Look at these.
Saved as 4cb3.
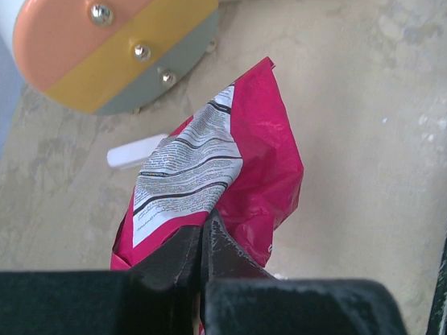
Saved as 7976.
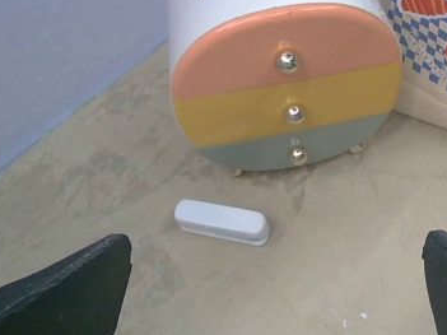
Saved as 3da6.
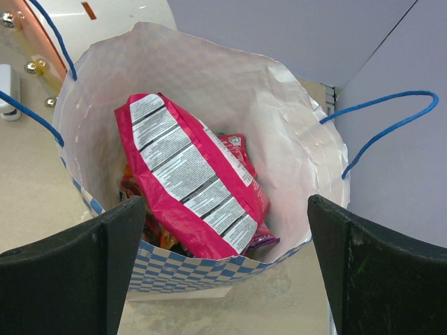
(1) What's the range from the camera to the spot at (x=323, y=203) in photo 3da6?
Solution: Looks like 0.129 m.
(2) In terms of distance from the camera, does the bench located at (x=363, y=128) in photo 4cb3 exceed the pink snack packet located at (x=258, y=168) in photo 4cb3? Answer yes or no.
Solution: yes
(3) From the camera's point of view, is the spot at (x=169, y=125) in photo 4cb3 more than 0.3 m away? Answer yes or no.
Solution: yes
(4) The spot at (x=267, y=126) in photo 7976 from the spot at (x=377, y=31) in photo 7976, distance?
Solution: Around 0.150 m.
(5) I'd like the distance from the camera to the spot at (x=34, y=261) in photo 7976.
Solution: Close to 0.618 m.
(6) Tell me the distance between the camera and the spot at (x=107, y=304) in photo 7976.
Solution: It's about 0.137 m away.
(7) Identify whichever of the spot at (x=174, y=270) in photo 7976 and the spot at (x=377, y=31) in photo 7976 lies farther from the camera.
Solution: The spot at (x=174, y=270) in photo 7976, I'd say.
